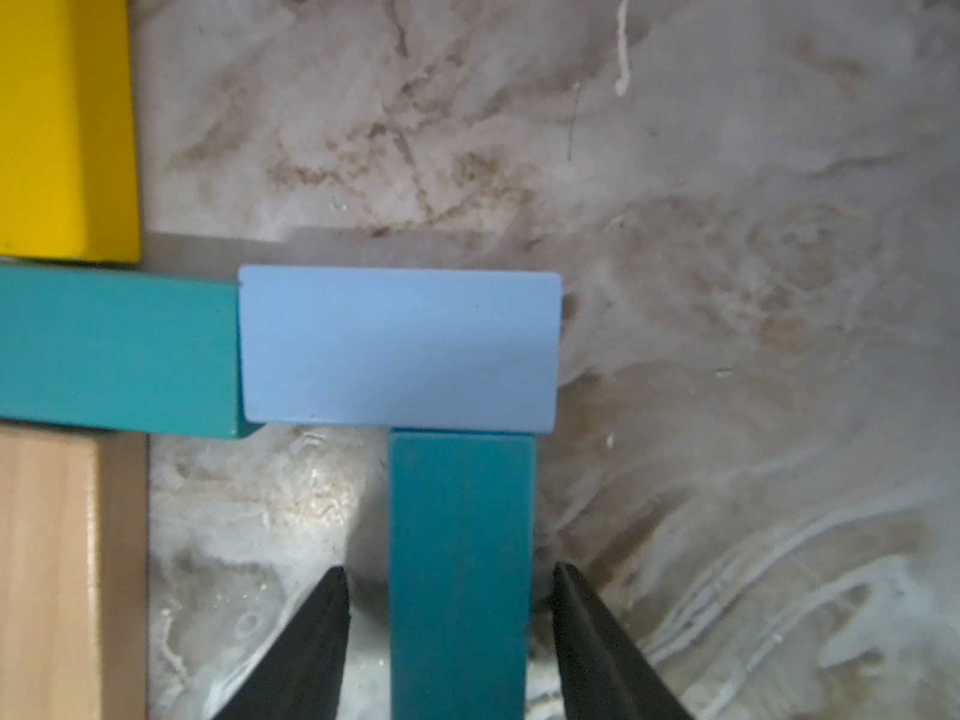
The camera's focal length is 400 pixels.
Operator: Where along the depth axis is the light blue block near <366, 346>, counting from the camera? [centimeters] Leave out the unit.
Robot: 7.6
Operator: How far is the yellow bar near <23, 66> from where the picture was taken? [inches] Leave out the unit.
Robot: 2.8
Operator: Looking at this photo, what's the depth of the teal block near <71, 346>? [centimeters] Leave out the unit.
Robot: 7.8
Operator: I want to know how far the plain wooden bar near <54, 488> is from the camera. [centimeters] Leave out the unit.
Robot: 8.3
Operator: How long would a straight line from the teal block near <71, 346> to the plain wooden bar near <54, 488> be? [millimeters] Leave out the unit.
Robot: 29
